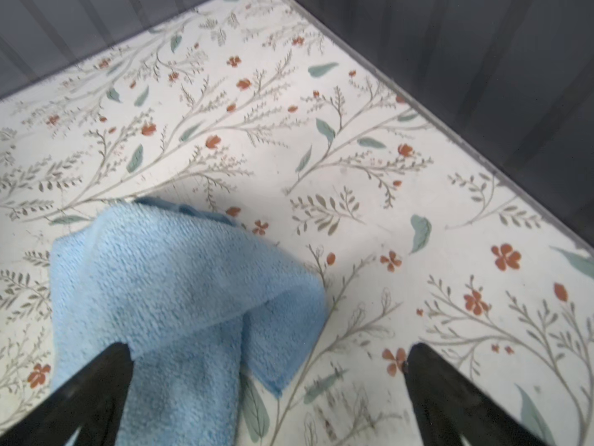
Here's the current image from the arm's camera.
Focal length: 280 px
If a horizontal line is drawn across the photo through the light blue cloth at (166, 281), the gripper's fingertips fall below it.
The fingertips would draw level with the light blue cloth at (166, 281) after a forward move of 53 mm.
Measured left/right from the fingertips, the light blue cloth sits 58 mm to the left.
